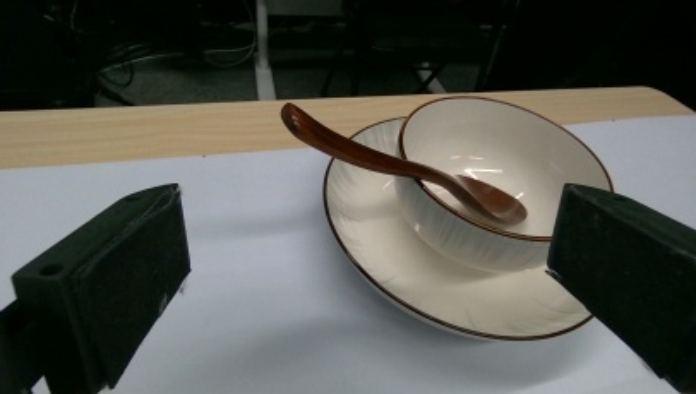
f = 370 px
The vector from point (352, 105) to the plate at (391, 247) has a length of 20.5cm.
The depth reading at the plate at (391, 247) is 23.3cm.
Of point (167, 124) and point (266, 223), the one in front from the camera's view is point (266, 223).
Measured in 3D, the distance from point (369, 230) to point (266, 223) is 6.7cm.
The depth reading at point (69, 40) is 129.6cm.
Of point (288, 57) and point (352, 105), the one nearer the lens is point (352, 105).
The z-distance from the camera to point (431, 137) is 23.1cm.
